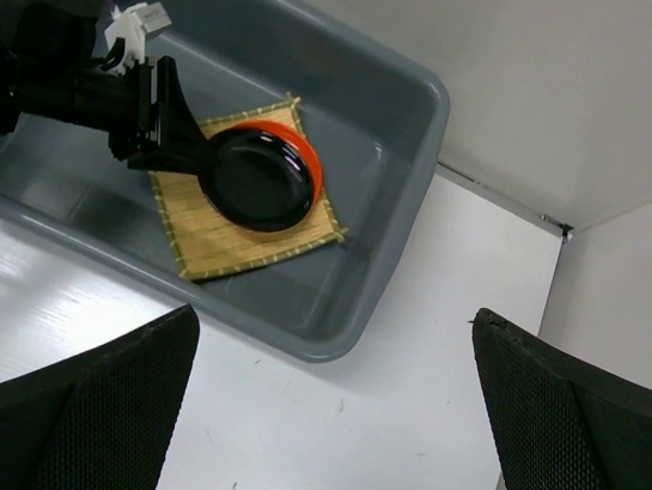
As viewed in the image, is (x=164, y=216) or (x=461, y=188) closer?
(x=164, y=216)

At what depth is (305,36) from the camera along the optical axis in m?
0.581

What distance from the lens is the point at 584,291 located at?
64.3cm

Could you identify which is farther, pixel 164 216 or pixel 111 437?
pixel 164 216

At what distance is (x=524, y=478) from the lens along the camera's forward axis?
100mm

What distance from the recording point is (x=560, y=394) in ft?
0.272

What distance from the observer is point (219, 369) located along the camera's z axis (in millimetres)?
572

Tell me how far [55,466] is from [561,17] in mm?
520

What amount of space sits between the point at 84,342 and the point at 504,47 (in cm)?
57.7

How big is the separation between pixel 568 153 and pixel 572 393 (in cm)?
60.6

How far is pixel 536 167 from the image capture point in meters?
0.649

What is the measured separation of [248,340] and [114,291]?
17.0cm

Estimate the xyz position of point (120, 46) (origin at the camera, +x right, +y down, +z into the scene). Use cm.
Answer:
(-20.3, -19.6, 47.7)

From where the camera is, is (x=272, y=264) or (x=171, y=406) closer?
(x=171, y=406)

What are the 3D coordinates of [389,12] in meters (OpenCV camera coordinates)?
(0.071, -0.260, 0.526)

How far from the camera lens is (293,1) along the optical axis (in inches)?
21.91

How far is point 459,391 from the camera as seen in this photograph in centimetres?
61.8

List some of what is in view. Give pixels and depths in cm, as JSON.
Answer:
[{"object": "bin", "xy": [402, 103], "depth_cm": 61.0}]
